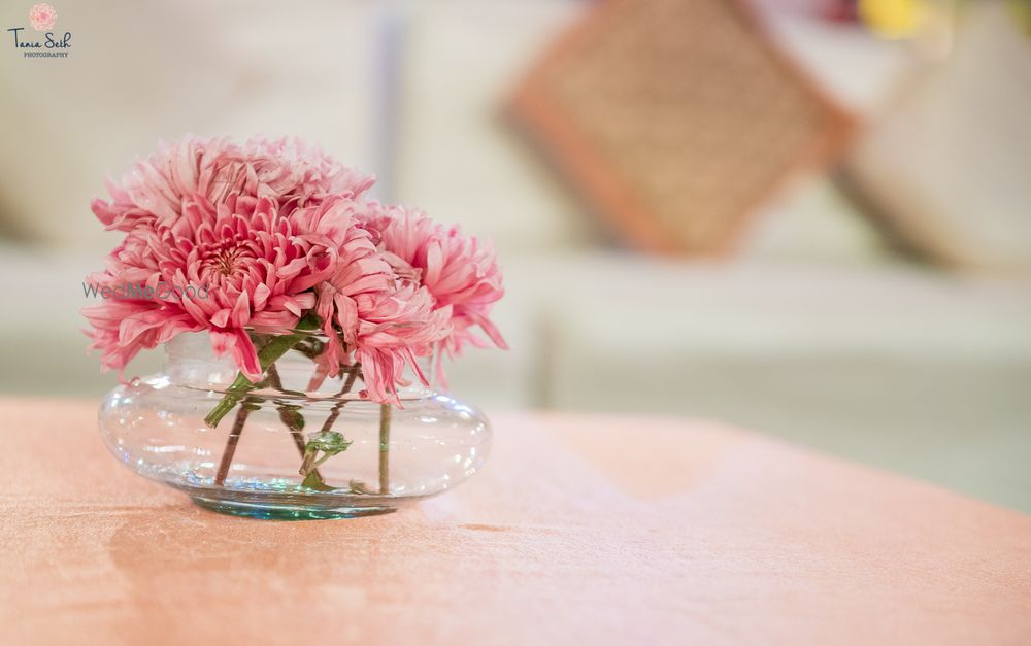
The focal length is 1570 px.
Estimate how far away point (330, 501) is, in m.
0.66
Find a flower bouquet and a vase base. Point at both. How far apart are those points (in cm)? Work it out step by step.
Flower bouquet: pixel (287, 332), depth ≈ 63.6 cm
Vase base: pixel (286, 510), depth ≈ 66.3 cm
Gap in the image plane ≈ 7.6 cm
Depth gap = 66.3 - 63.6 = 2.7 cm
Straight-line distance = sqrt(gap in the image plane^2 + depth gap^2) = sqrt(7.6^2 + 2.7^2) = 8.1 cm
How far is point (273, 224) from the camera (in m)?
0.62
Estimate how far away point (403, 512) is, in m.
0.70
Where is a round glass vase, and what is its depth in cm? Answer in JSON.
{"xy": [288, 436], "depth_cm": 65.6}
